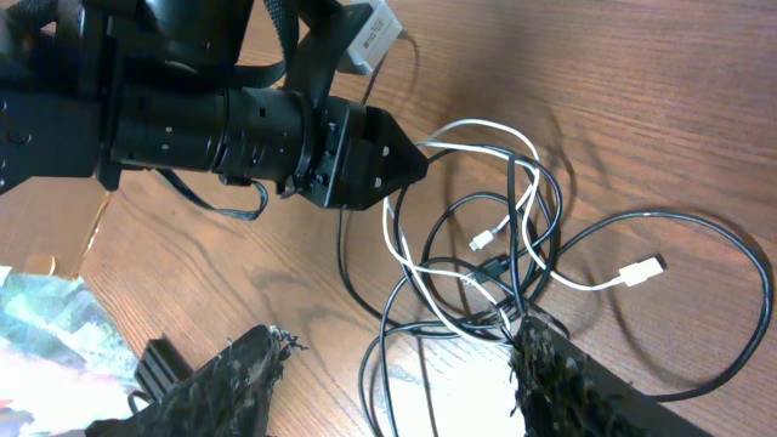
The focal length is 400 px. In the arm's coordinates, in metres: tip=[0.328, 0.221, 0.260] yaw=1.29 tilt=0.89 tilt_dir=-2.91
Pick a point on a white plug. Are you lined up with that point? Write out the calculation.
White plug: pixel (637, 272)
Spot straight below the gripper: (559, 349)
Offset right in the image ≈ 0.063 m
Offset up in the image ≈ 0.056 m
Image right, in the arm's axes = (cos(yaw), sin(yaw)) = (cos(1.29), sin(1.29)) = (0.277, 0.961)
Image up, in the arm's axes = (-sin(yaw), cos(yaw)) = (-0.961, 0.277)
Move = offset right × image right + offset up × image up = 0.063 × (0.277, 0.961) + 0.056 × (-0.961, 0.277) = (-0.036, 0.076) m
Goal = tip + move = (0.328, 0.221) + (-0.036, 0.076) = (0.292, 0.297) m
Distance to move = √((-0.036)² + 0.076²) = 0.084 m
Lined up (within 0.02 m)? 0.084 ≥ 0.02, so no
